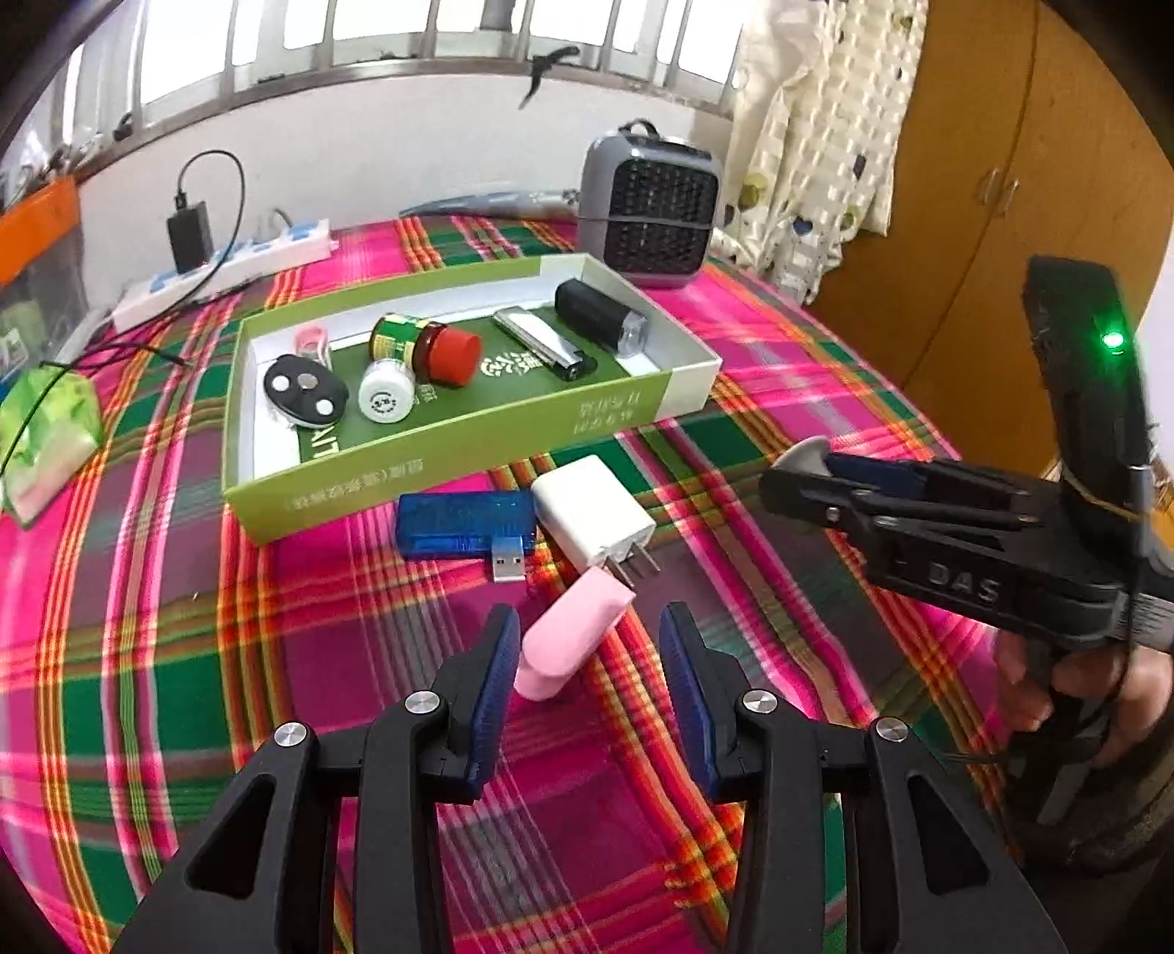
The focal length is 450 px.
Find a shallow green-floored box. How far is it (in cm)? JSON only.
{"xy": [291, 478], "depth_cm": 13.9}
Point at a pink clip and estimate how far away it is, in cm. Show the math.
Location: (564, 637)
Edge pixels: (543, 613), (590, 656)
Span in pixels = √((590 − 543)² + (656 − 613)²) = 64 px
True span ≈ 1.9 cm
Depth = focal length × true span / span in pixels = 450 × 1.9 / 64 = 13.4 cm
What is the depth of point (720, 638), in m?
0.16
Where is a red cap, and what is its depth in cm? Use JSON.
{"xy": [454, 356], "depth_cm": 20.9}
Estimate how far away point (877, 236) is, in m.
0.75
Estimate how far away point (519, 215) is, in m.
0.44
